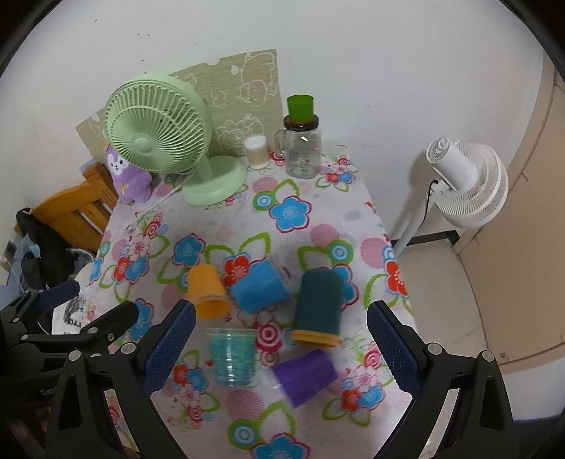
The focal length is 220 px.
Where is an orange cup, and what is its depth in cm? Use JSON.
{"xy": [207, 291], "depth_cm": 29.6}
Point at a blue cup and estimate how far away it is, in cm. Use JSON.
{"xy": [260, 290], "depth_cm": 29.8}
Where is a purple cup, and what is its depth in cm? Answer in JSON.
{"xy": [305, 376], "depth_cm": 22.7}
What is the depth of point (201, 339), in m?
0.319
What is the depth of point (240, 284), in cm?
31.3
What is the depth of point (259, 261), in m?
0.388
